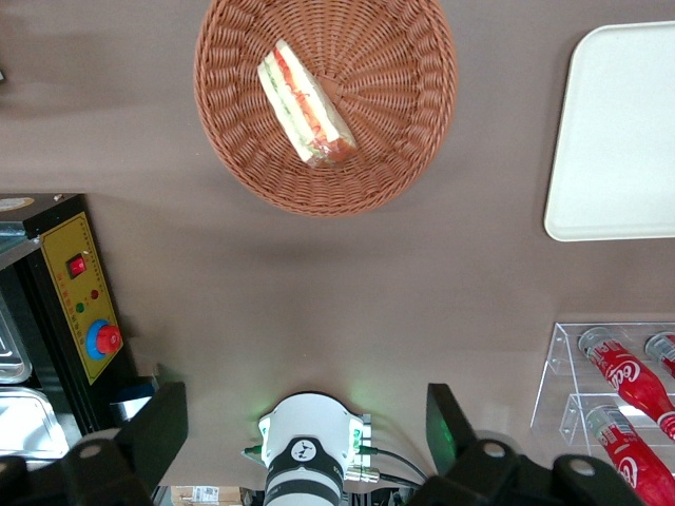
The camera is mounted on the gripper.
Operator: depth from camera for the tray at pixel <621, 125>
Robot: 20.1 inches
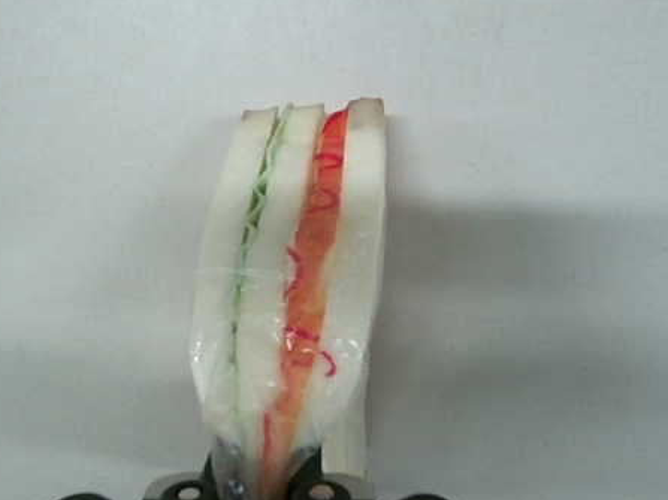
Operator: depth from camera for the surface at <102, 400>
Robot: 9.2 inches
